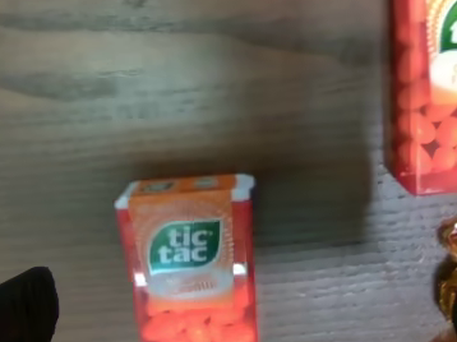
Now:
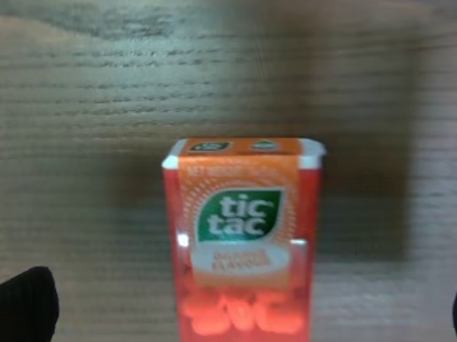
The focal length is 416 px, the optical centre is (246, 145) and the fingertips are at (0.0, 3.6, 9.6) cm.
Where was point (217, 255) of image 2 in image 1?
[169, 282]
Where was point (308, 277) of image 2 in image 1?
[252, 297]
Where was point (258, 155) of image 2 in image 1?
[197, 191]
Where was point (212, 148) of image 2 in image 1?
[159, 188]
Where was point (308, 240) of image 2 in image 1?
[248, 263]
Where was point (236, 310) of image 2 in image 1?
[193, 331]
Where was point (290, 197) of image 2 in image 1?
[227, 226]
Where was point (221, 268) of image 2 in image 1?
[174, 293]
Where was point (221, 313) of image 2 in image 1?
[180, 335]
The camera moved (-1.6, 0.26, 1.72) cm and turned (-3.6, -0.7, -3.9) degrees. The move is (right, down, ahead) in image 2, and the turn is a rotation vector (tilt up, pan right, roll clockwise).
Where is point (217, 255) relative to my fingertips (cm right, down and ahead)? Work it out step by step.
Match in image 1: (169, 282)
Lens distortion: small
Without the rotation = (169, 282) rotated by (3.6, 0.7, 3.9) degrees = (168, 248)
Parallax in x = 168 - 217 = -49 px
Pixels from centre = 168 - 246 = -78 px
Depth = (focal length * move right - pixels from centre * move ahead) / parallax = (416 * (-1.6) - (-78) * 1.72) / (-49) = (-665.6 - (-134.16)) / (-49) = -531.44 / (-49) = 10.8 cm
Right of the camera = (x - centre x) * depth / focal length = (217 - 246) * 10.8 / 416 = -0.8 cm
Down from the camera = (y - centre y) * depth / focal length = (255 - 145) * 10.8 / 416 = 2.9 cm
From the fingertips = (right, down, depth) - fingertips = (-0.8, 2.9, 10.8) - (0.0, 3.6, 9.6) = (-0.8, -0.7, 1.2) cm
Between the fingers? maybe
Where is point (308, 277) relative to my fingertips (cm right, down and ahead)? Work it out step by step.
Match in image 1: (252, 297)
Lens distortion: small
Without the rotation = (252, 297) rotated by (3.6, 0.7, 3.9) degrees = (248, 268)
Parallax in x = 248 - 308 = -60 px
Pixels from centre = 248 - 246 = 2 px
Depth = (focal length * move right - pixels from centre * move ahead) / parallax = (416 * (-1.6) - 2 * 1.72) / (-60) = (-665.6 - 3.44) / (-60) = -669.04 / (-60) = 11.2 cm
Right of the camera = (x - centre x) * depth / focal length = (308 - 246) * 11.2 / 416 = 1.7 cm
Down from the camera = (y - centre y) * depth / focal length = (277 - 145) * 11.2 / 416 = 3.6 cm
From the fingertips = (right, down, depth) - fingertips = (1.7, 3.6, 11.2) - (0.0, 3.6, 9.6) = (1.7, 0.0, 1.6) cm
Between the fingers? maybe
